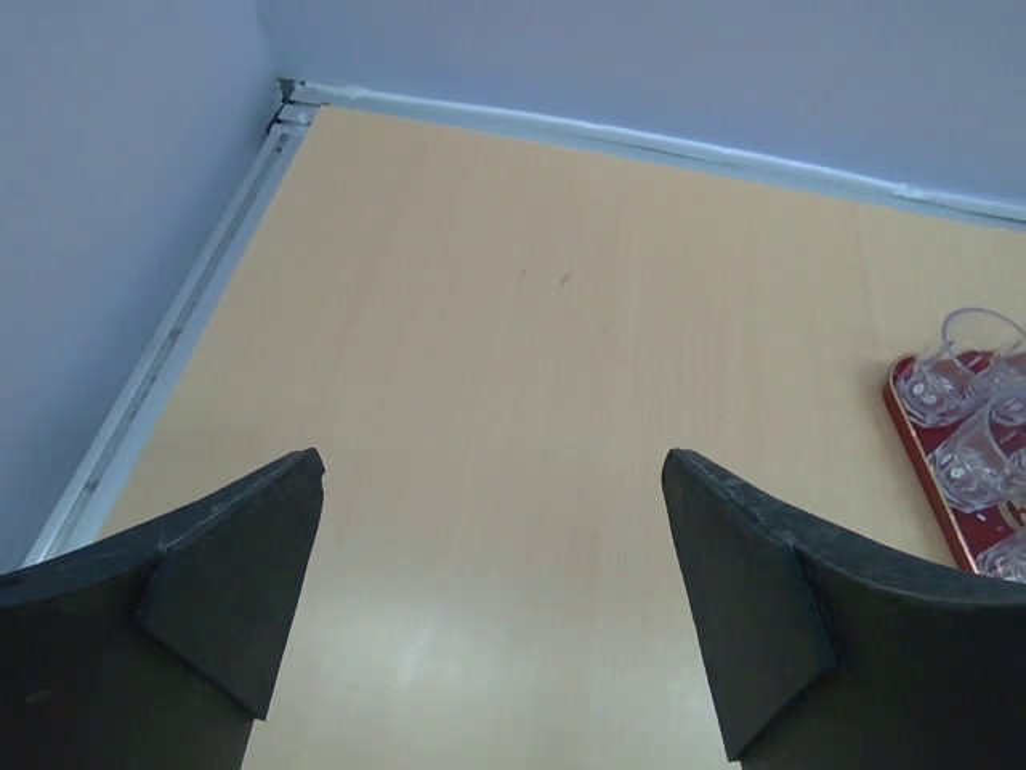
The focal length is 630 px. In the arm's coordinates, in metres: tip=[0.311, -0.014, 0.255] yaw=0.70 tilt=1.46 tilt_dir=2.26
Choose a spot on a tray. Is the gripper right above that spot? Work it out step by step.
Tray: pixel (970, 533)
Spot straight below the gripper: (474, 656)
Gap right in the image ~ 0.325 m
Gap up in the image ~ 0.077 m
Image right, in the arm's axes = (cos(yaw), sin(yaw)) = (cos(0.70), sin(0.70)) = (0.765, 0.644)
Image up, in the arm's axes = (-sin(yaw), cos(yaw)) = (-0.644, 0.765)
Move = gap right * image right + gap up * image up = 0.325 * (0.765, 0.644) + 0.077 * (-0.644, 0.765) = (0.199, 0.268) m
Target = tip + move = (0.311, -0.014) + (0.199, 0.268) = (0.510, 0.254) m
Distance to move = sqrt(0.199**2 + 0.268**2) = 0.334 m
Lined up (within 0.02 m)? 0.334 >= 0.02, so no
